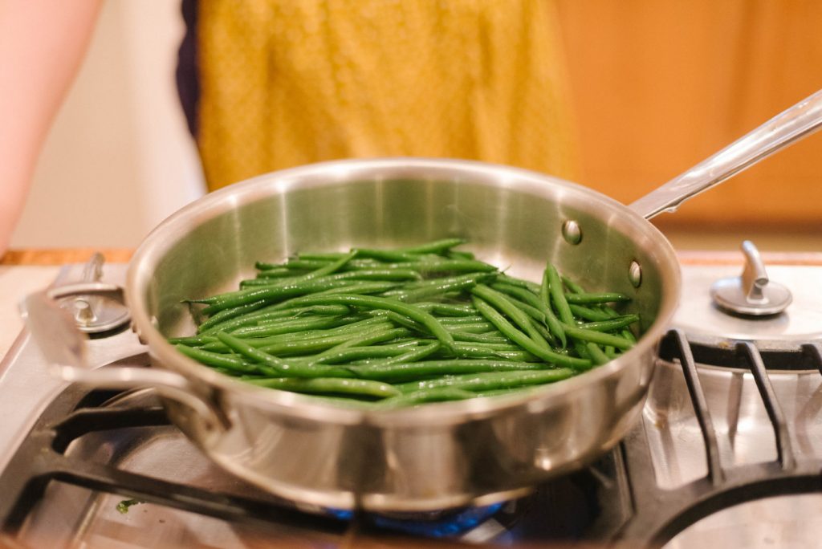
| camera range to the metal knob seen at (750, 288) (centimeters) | 72 |
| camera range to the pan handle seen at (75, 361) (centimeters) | 55 |
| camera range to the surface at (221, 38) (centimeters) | 94 |
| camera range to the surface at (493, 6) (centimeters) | 96 |
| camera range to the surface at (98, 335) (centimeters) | 74 |
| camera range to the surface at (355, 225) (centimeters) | 78 |
